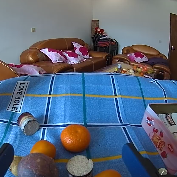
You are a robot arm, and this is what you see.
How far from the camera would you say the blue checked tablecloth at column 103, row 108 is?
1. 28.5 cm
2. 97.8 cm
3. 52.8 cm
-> 1. 28.5 cm
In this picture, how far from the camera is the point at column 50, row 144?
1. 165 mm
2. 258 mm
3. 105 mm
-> 1. 165 mm
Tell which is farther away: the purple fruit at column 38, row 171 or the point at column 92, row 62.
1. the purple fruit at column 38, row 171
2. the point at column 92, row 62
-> 2. the point at column 92, row 62
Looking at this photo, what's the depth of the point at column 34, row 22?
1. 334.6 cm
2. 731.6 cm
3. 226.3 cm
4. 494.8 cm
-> 3. 226.3 cm
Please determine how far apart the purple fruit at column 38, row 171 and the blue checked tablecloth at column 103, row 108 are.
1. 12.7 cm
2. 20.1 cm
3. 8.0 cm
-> 2. 20.1 cm
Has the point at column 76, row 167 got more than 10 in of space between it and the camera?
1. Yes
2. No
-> 2. No
